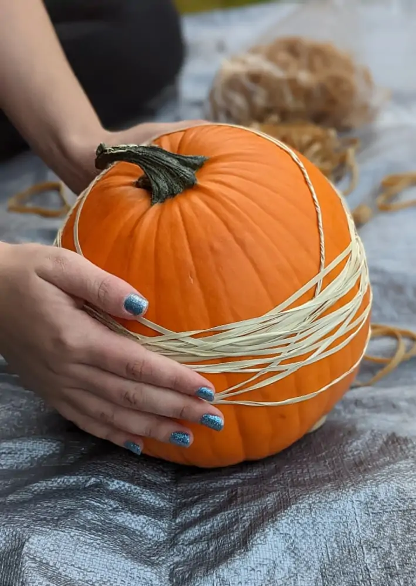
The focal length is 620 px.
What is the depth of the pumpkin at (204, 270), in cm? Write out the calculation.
Edge pixels: (215, 123), (215, 466)
Physical span ≈ 31.8 cm
Span in the image = 466 - 123 = 343 px
Distance = focal length * physical span / span in the image = 620 * 31.8 / 343 = 57.5 cm
